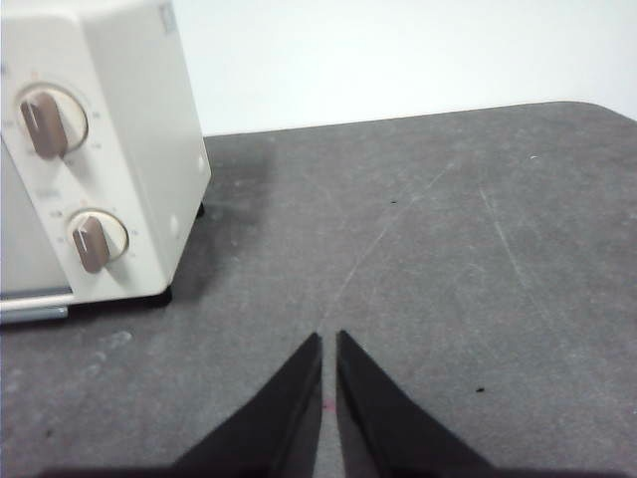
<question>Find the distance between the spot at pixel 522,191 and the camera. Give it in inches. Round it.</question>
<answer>18 in</answer>
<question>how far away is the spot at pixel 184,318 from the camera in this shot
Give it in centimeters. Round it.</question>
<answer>33 cm</answer>
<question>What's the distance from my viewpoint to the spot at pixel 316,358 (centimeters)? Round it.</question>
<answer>10 cm</answer>
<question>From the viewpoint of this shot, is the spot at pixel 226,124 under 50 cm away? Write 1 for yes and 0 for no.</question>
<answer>0</answer>
